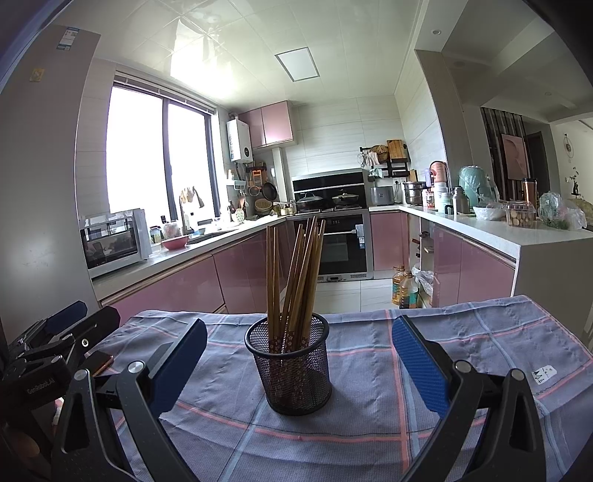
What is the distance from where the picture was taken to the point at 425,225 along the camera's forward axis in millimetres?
1527

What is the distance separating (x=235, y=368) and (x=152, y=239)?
1448mm

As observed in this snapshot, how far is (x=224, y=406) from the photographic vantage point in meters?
0.229

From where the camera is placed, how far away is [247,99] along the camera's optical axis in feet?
7.254

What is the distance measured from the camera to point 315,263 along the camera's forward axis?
0.258 metres

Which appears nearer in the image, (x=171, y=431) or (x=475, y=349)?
(x=171, y=431)

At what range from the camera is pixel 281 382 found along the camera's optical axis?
8.04 inches

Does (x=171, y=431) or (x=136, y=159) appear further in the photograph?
(x=136, y=159)

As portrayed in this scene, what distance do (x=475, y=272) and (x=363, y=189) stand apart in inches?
83.66

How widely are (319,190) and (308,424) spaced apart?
2684 millimetres

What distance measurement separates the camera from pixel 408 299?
5.409ft

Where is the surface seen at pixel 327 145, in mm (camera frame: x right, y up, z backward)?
(386, 1444, -2704)

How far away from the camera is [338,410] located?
0.688ft

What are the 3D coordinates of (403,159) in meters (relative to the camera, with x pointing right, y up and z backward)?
(1.333, 1.222, -2.456)

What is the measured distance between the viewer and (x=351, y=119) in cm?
252.5

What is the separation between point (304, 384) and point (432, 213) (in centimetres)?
131.0

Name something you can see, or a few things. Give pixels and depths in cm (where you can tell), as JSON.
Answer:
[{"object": "mesh cup", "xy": [293, 371]}, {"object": "clothed bench", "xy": [463, 334], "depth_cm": 27.3}]

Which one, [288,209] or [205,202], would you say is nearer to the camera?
[205,202]
